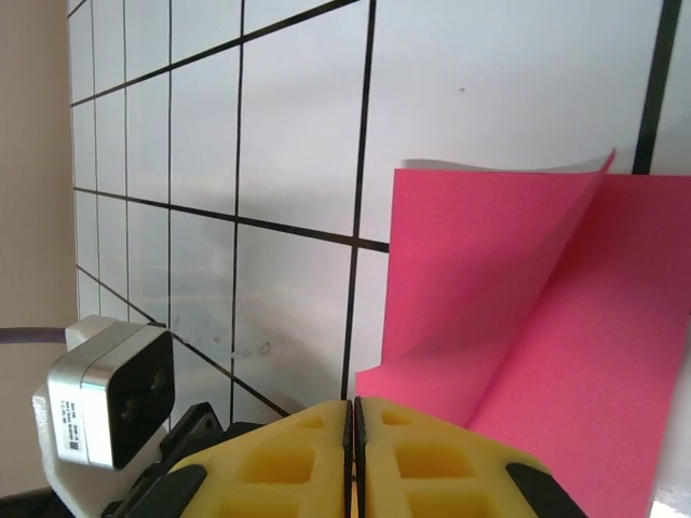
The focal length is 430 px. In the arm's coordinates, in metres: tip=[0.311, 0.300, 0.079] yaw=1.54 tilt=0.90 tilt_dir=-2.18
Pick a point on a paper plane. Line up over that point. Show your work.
Paper plane: pixel (540, 324)
Where the gripper would land: (500, 364)
Error right in the picture ≈ 0.014 m
Error up in the picture ≈ 0.014 m
Picture right, in the arm's axes = (cos(yaw), sin(yaw)) = (cos(1.54), sin(1.54)) = (0.031, 1.000)
Picture up, in the arm's axes = (-sin(yaw), cos(yaw)) = (-1.000, 0.031)
Move = error right · picture right + error up · picture up = 0.014 · (0.031, 1.000) + 0.014 · (-1.000, 0.031) = (-0.014, 0.014) m
Goal = tip + move = (0.311, 0.300) + (-0.014, 0.014) = (0.297, 0.314) m
Distance to move = √((-0.014)² + 0.014²) = 0.01980 m
Lined up already (within 0.02 m)? 0.01980 < 0.02, so yes
